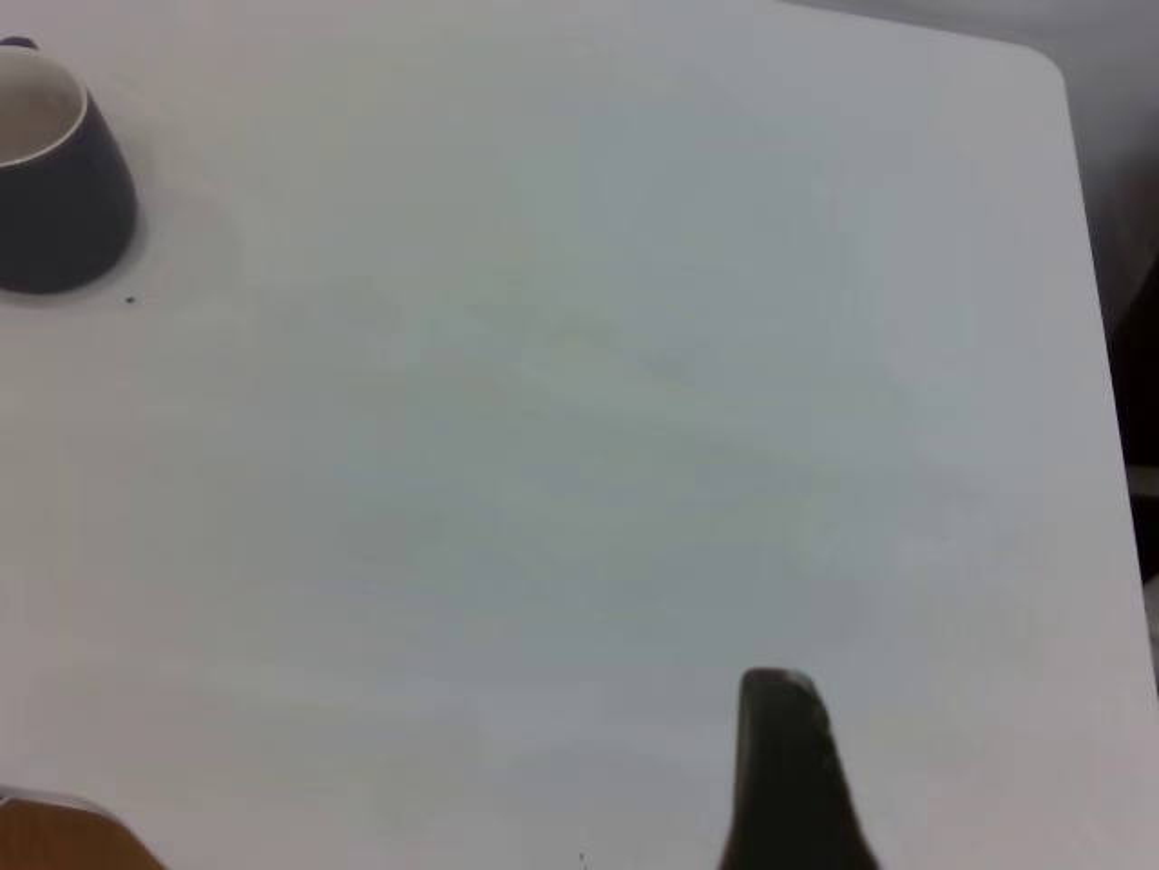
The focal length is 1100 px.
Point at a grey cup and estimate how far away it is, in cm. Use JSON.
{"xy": [55, 173], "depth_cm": 48.4}
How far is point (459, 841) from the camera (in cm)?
44.2
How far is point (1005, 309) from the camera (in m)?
0.600
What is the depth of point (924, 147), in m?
0.652
